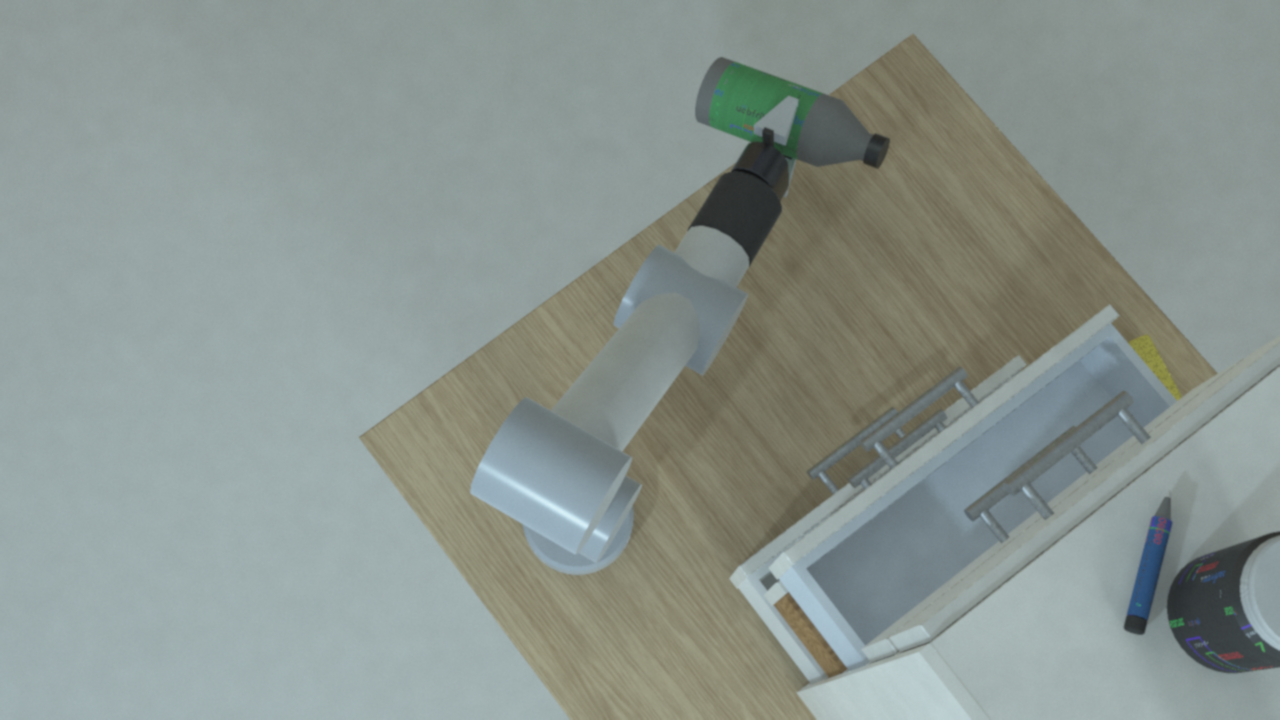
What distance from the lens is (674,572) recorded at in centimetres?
146.7

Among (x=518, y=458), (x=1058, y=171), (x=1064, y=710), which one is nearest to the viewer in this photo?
(x=1064, y=710)

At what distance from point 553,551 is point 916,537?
1.196 ft

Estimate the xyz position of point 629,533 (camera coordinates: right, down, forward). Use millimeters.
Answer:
(-10, 167, 1443)

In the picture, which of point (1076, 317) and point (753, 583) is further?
point (1076, 317)

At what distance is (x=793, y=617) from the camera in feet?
4.25

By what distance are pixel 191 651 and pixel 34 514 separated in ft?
1.04

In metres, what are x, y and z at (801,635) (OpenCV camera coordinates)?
(0.142, 0.242, 1.316)

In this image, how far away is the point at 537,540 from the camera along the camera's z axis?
1.44 meters

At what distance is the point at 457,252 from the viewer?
2.35m

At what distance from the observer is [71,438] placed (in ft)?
7.38

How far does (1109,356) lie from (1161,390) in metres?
0.05

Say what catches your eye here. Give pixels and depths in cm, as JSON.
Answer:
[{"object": "bottle", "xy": [812, 126], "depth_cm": 135.7}]

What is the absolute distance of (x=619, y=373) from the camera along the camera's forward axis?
1161mm

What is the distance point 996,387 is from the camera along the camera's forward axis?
1417 millimetres

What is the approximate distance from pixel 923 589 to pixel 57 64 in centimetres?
178.1

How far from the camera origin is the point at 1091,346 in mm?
1219

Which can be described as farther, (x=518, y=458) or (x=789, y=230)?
(x=789, y=230)
